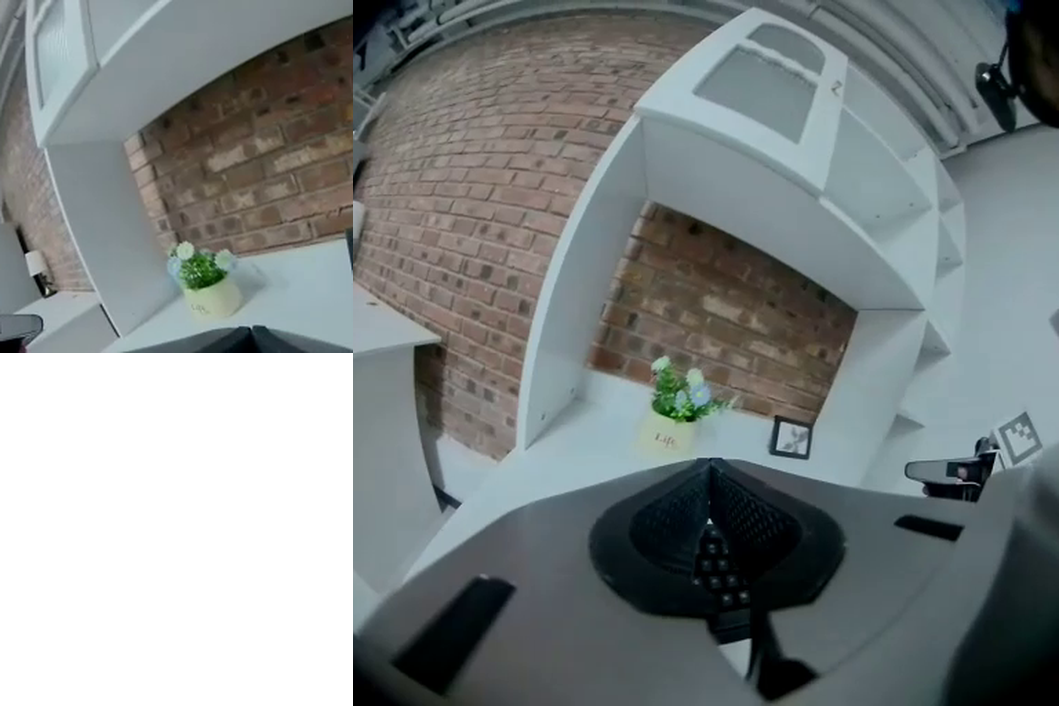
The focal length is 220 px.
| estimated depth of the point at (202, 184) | 0.64 meters. |
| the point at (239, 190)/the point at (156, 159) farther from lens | The point at (156, 159). |
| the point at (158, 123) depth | 0.73 meters. |
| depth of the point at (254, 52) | 0.42 meters. |
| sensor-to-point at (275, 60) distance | 0.47 meters. |
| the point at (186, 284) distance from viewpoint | 0.43 meters. |
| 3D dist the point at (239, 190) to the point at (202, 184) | 0.12 meters. |
